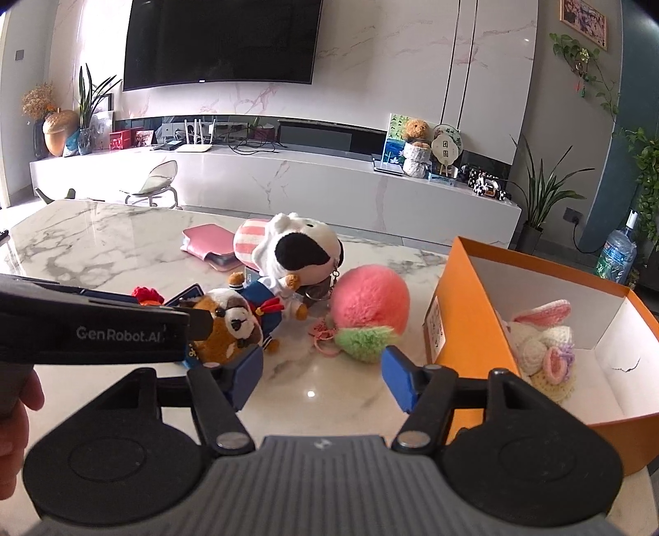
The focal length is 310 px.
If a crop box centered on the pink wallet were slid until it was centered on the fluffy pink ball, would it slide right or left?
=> right
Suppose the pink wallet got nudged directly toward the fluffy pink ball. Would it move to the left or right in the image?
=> right
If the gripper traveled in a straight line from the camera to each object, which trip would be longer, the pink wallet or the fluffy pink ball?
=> the pink wallet
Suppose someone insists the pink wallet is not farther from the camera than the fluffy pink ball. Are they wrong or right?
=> wrong
